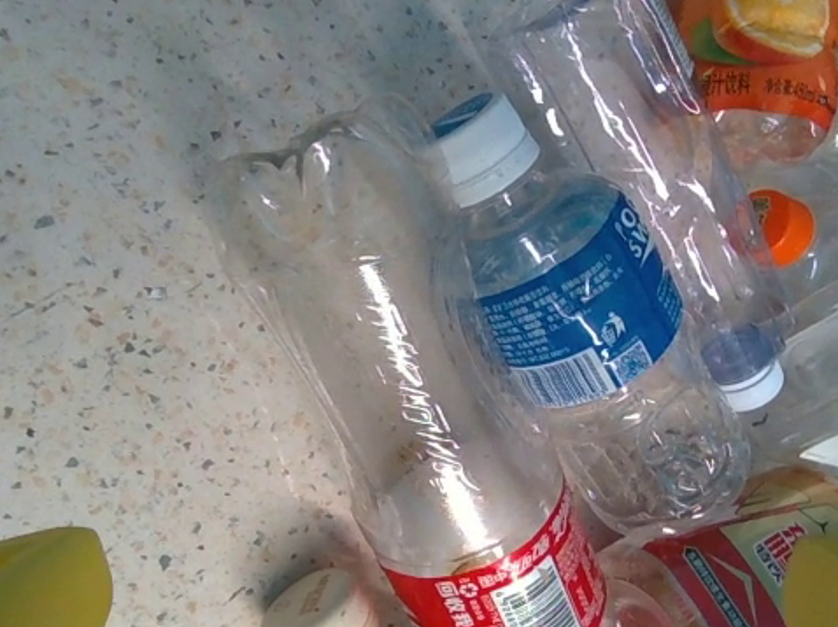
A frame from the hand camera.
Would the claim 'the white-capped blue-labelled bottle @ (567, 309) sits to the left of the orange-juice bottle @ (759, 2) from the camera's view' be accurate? yes
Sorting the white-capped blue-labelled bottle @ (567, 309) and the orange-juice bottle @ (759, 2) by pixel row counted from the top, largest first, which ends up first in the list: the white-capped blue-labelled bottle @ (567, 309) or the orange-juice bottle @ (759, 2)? the white-capped blue-labelled bottle
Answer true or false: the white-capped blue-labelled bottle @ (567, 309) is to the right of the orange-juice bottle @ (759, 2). false
